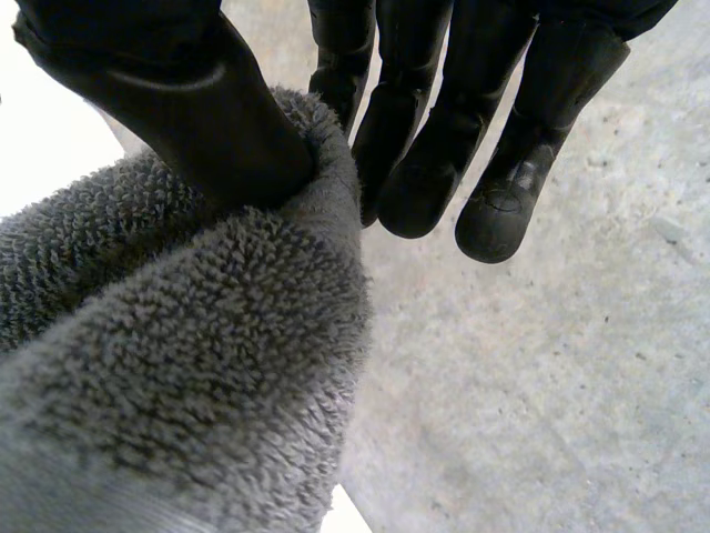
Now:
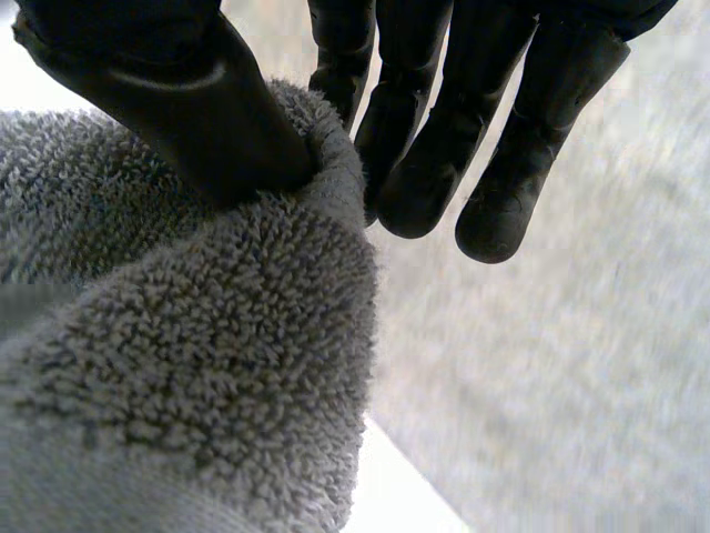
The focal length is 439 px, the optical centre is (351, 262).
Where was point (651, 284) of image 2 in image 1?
[642, 340]
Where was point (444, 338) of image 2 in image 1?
[411, 369]
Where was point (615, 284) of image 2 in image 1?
[602, 335]
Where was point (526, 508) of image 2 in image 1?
out of view
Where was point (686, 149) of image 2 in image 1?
[694, 198]
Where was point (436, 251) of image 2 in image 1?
[415, 274]
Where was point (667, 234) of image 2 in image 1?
[664, 287]
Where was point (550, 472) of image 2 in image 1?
out of view
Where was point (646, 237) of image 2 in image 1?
[641, 287]
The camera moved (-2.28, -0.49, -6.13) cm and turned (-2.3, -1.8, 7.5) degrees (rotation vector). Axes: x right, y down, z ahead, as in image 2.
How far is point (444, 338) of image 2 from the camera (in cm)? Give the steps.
Same point in image 1: (411, 369)
Lens distortion: small
Corrected for the turn = (411, 369) rotated by (2.3, 1.8, -7.5) degrees = (437, 341)
Parallax in x = 437 - 444 = -7 px, too small to triangulate
Estimated depth ≈ 70.1 cm
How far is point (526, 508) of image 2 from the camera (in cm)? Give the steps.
Same point in image 1: out of view, so can't triangulate
Estimated depth ≈ 66.4 cm
